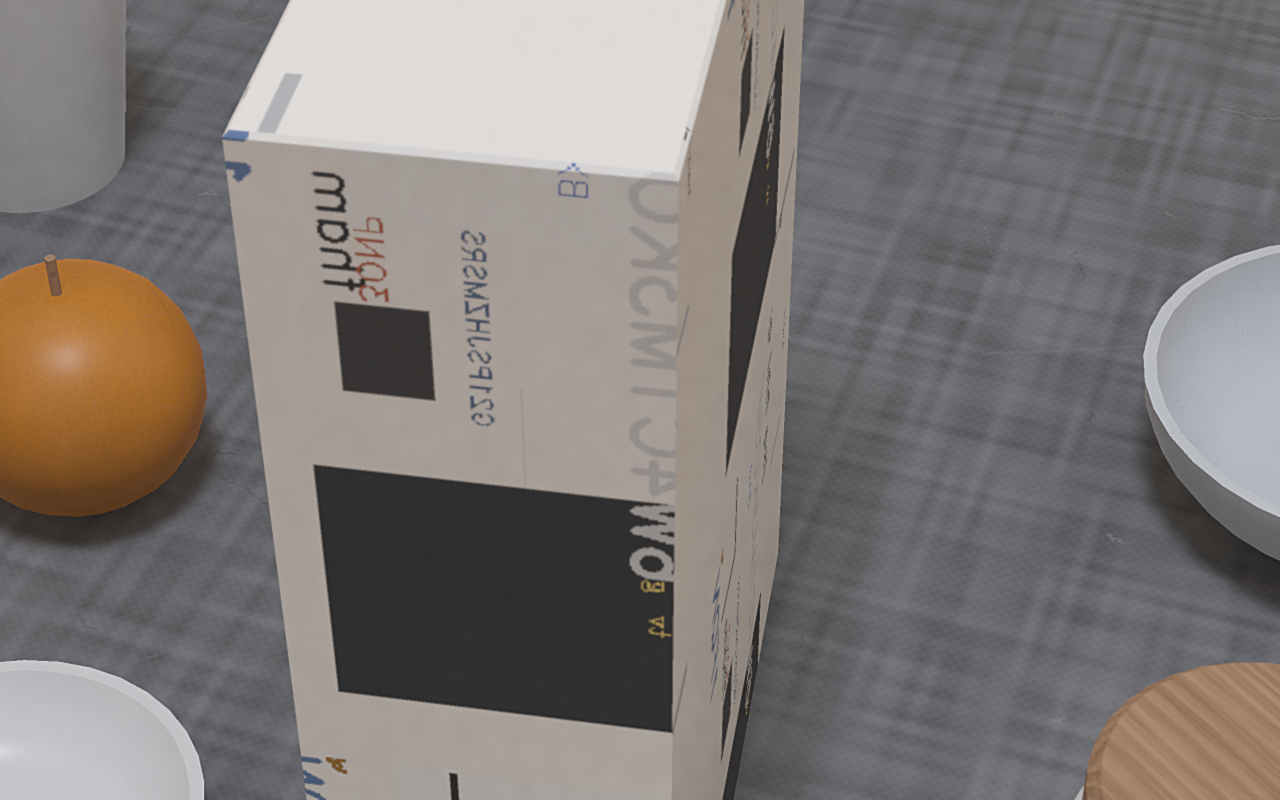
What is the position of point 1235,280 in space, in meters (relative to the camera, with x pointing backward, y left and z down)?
(-0.642, -0.146, -0.029)

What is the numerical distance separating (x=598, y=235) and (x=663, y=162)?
14 mm

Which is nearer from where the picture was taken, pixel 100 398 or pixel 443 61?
pixel 443 61

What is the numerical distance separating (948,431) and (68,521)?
0.704 feet

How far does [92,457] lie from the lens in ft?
1.94

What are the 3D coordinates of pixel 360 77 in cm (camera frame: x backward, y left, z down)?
(-35.7, 3.8, -4.4)

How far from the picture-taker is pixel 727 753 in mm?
525

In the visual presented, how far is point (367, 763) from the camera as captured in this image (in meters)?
0.43

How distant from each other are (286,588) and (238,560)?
212mm

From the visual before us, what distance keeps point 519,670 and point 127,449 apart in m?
0.21

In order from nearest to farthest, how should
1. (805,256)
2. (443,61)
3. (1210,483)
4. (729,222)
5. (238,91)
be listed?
1. (443,61)
2. (729,222)
3. (1210,483)
4. (805,256)
5. (238,91)

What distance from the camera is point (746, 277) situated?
0.45 m

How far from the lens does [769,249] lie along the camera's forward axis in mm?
494

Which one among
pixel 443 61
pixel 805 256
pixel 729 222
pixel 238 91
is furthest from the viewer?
pixel 238 91

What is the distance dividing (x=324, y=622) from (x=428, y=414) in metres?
0.05

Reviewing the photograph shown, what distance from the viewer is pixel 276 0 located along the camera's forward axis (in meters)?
0.80

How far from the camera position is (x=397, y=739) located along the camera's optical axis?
42.1cm

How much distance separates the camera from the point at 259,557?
61.2cm

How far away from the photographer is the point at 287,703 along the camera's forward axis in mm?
577

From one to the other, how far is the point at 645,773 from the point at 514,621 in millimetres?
37

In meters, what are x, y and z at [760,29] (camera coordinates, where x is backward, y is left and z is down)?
(-0.429, -0.020, -0.061)

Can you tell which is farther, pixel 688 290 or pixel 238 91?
pixel 238 91

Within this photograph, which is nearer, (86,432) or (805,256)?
(86,432)
